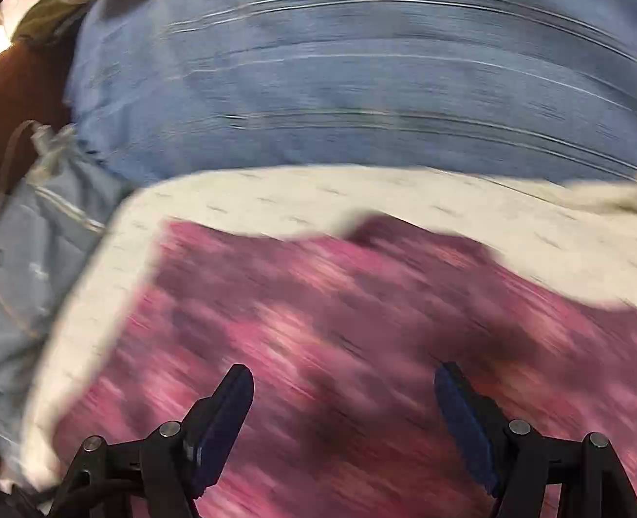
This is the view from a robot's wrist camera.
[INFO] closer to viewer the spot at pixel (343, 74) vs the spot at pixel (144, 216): spot at pixel (343, 74)
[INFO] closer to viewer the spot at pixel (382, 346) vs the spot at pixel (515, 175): spot at pixel (382, 346)
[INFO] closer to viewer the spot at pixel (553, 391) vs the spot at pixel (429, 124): spot at pixel (553, 391)
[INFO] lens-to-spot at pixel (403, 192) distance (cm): 30
